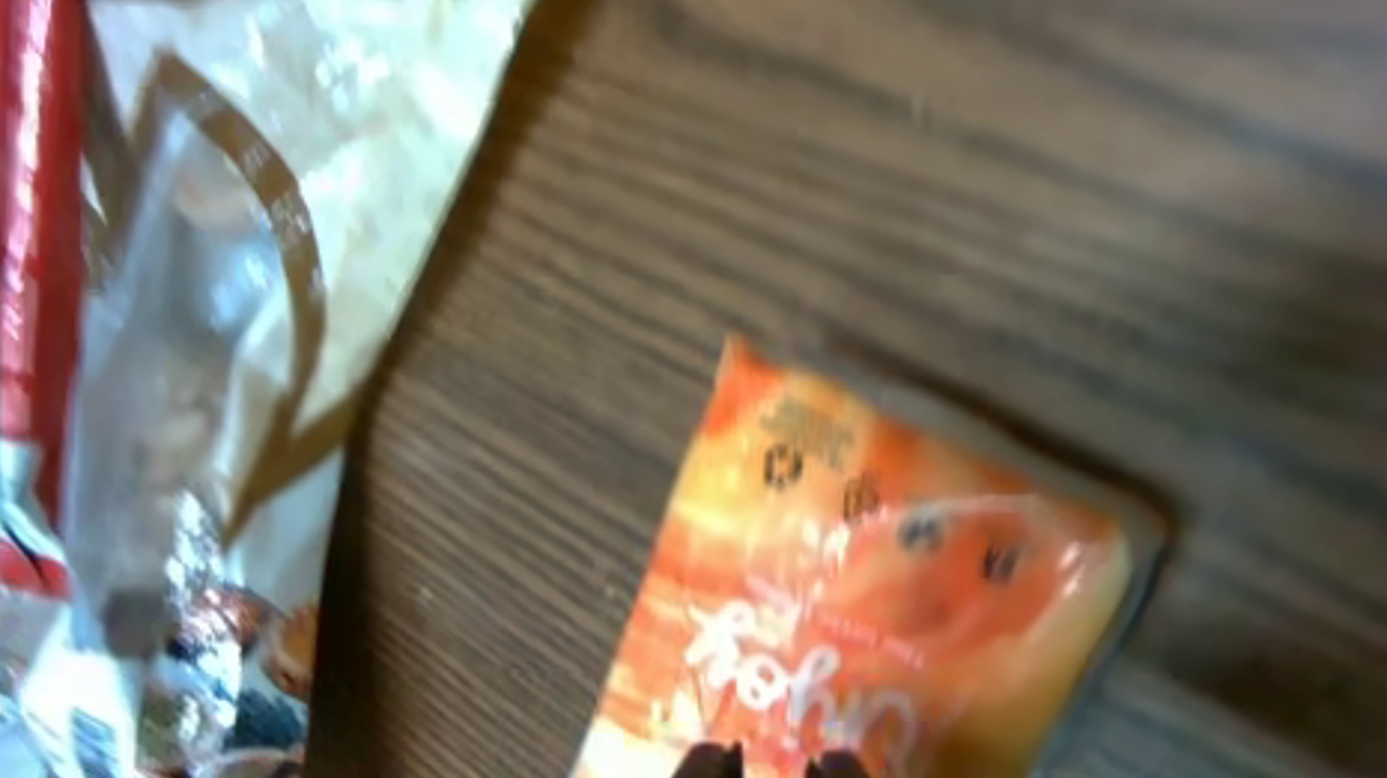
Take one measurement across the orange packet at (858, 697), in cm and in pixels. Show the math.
True span ≈ 4.9 cm
Endpoints: (631, 613), (1037, 763)
Apparent span = √((1037 - 631)² + (763 - 613)²) = 433 px
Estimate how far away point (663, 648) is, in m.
0.115
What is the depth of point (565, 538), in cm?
15.9
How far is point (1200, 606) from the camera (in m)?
0.112
